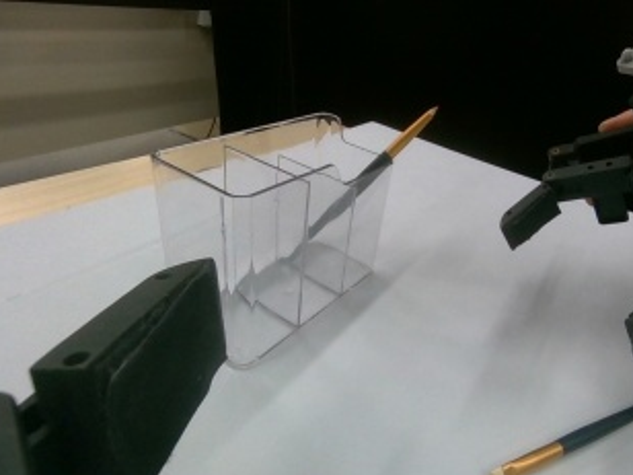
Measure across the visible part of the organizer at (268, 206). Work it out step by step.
True size ~ 11.6 cm
Opposite edges: (227, 133), (332, 302)
Size in pixels = sqrt((332 - 227)**2 + (302 - 133)**2) = 199 px
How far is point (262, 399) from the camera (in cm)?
22.0
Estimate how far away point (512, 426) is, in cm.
22.9
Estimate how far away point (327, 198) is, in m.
0.230
